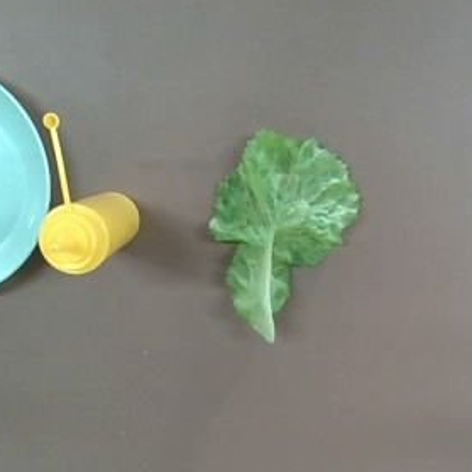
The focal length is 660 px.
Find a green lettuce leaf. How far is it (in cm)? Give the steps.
Pixel: (286, 207)
Opposite edges: (230, 285), (326, 149)
Span in the image = √((326 - 230)² + (285 - 149)²) = 166 px
Real span ≈ 14.0 cm
Depth = focal length · real span / span in the image = 660 · 14.0 / 166 = 55.7 cm
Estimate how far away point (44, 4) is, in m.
0.537
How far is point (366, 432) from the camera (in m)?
0.613
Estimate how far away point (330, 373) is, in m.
0.602
